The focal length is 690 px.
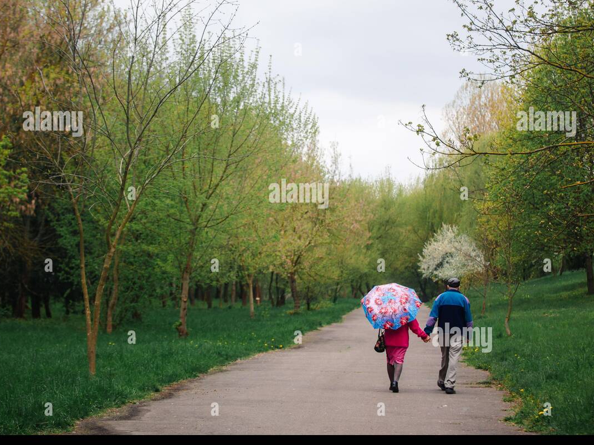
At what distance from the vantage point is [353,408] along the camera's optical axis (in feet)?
33.1

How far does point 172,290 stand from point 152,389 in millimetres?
18372

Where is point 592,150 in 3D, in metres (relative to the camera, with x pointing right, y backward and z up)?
(5.40, -12.68, 1.32)

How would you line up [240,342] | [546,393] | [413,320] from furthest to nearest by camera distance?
[240,342], [413,320], [546,393]

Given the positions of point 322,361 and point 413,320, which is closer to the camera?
point 413,320

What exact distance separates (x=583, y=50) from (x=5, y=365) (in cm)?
1314

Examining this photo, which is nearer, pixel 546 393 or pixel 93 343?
pixel 546 393

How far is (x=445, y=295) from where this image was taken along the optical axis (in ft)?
41.1

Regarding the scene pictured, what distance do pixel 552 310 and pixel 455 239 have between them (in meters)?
20.0

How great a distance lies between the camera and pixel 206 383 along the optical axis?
13314 mm

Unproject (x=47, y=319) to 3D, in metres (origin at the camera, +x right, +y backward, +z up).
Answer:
(-13.42, -37.43, -5.24)

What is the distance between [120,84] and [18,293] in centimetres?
2285

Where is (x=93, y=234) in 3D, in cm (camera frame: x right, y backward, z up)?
(-827, -2818, -51)

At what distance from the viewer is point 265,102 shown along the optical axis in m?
28.3

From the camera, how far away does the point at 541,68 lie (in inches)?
530

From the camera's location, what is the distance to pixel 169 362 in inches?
592

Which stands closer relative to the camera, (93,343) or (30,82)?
(93,343)

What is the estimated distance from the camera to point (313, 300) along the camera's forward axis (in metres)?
47.2

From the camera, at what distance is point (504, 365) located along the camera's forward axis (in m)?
14.8

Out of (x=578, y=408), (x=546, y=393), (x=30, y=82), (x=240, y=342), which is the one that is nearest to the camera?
(x=578, y=408)

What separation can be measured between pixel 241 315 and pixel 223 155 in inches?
771

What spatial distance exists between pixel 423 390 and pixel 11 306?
35354 millimetres

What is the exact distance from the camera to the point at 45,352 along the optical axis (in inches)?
694
